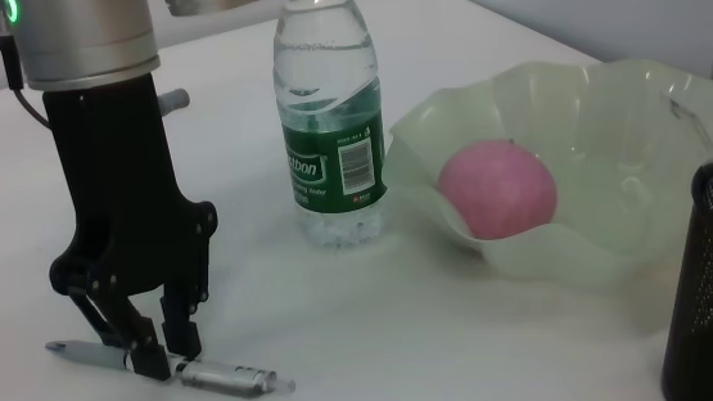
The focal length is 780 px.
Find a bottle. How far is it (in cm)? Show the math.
Pixel: (328, 120)
Opposite edges: (281, 119), (380, 105)
Apparent size = sqrt((380 - 281)^2 + (119 - 105)^2) = 100 px
Physical size: about 5.7 cm
Depth = focal length * physical size / apparent size = 780 * 5.7 / 100 = 44.5 cm
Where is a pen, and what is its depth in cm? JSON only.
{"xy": [226, 382], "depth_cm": 39.3}
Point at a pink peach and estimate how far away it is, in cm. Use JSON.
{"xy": [497, 189], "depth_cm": 42.2}
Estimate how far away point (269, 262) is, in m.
0.48
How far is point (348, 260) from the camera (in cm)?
47.4
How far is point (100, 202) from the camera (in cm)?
33.3
